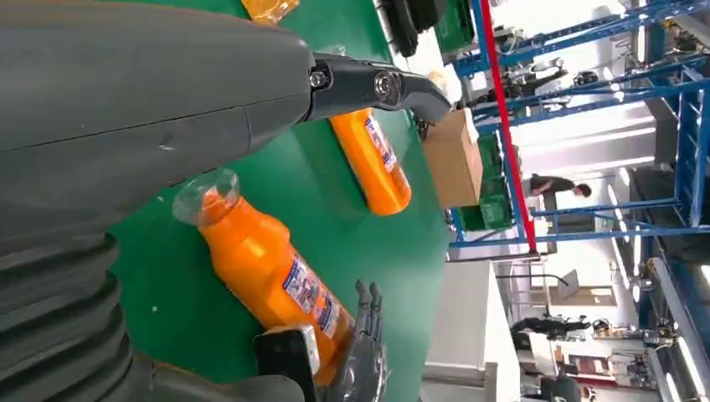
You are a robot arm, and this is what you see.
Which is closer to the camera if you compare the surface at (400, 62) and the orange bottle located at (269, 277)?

The orange bottle located at (269, 277).

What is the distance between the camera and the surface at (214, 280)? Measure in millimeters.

About 353 millimeters.

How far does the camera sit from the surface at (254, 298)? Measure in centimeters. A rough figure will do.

About 34 centimeters.

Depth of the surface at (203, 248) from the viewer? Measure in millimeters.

About 346 millimeters.

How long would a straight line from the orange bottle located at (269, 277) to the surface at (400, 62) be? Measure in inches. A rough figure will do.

About 28 inches.

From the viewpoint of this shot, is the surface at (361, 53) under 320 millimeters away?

No.

